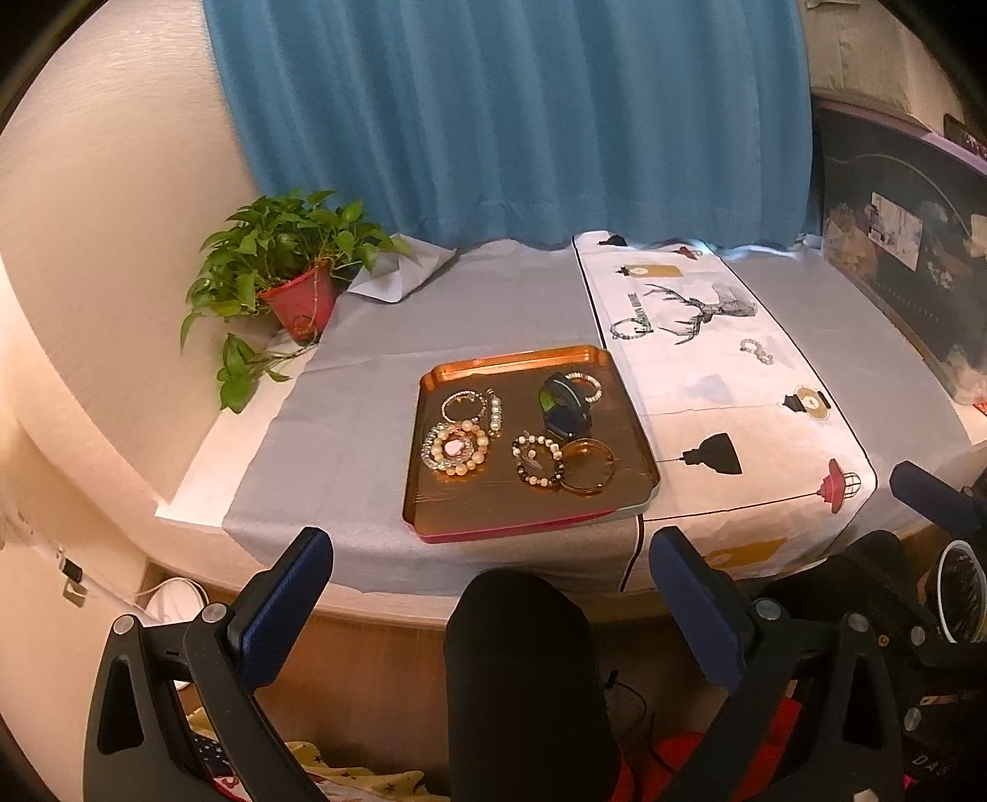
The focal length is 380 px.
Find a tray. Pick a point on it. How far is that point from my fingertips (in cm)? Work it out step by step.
Where the fingertips would meet: pixel (490, 518), depth ≈ 13.1 cm
Tray: pixel (530, 518), depth ≈ 35.2 cm
Forward = object depth - fingertip depth = 35.2 - 13.1 = 22.1 cm
Right of the fingertips ≈ 3.7 cm
Down from the fingertips ≈ 6.0 cm
Total distance = sqrt(forward^2 + right^2 + down^2) = sqrt(22.1^2 + 3.7^2 + 6.0^2) = 23.2 cm
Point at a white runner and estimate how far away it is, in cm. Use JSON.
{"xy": [709, 395], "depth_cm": 41.4}
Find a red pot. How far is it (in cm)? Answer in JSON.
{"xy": [303, 303], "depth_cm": 61.3}
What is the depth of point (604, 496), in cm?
35.3
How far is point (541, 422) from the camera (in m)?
0.435
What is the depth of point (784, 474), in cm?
31.7
